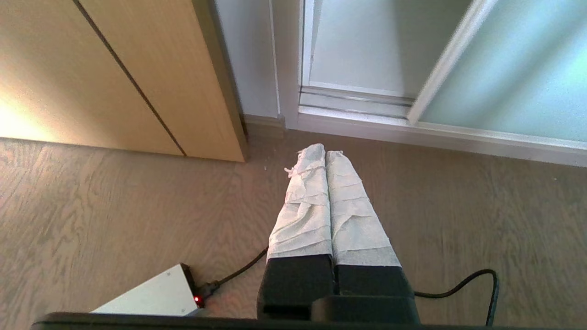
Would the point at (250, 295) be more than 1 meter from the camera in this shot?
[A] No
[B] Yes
A
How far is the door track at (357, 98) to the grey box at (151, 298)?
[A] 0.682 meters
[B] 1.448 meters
A
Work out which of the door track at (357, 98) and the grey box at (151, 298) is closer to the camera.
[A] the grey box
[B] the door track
A
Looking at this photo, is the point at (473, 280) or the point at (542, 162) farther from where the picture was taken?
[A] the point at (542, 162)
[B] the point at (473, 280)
A
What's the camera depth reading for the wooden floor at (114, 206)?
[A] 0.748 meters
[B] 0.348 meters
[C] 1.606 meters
A
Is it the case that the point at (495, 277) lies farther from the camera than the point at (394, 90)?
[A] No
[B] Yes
A
